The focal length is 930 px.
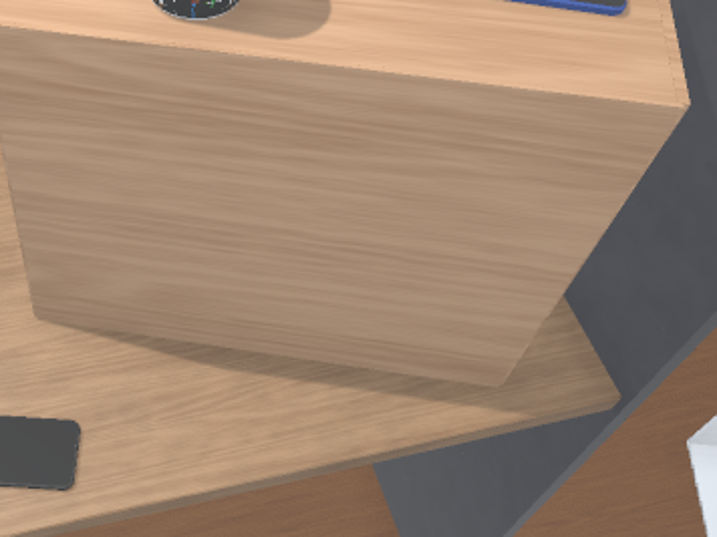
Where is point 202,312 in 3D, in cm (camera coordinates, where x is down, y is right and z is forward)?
(4.7, -16.4, 97.6)

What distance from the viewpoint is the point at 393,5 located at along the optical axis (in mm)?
748

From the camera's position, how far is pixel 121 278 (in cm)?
93.1

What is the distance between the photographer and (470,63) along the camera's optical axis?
0.722 meters

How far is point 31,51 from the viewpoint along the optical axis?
2.259 feet

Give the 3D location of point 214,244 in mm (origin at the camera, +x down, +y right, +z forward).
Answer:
(-23, -136, 878)

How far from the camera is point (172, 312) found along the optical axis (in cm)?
97.9

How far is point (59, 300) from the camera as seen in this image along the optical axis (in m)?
0.971

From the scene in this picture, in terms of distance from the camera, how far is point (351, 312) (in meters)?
0.961

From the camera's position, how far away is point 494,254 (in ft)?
2.868

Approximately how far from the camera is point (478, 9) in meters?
0.760
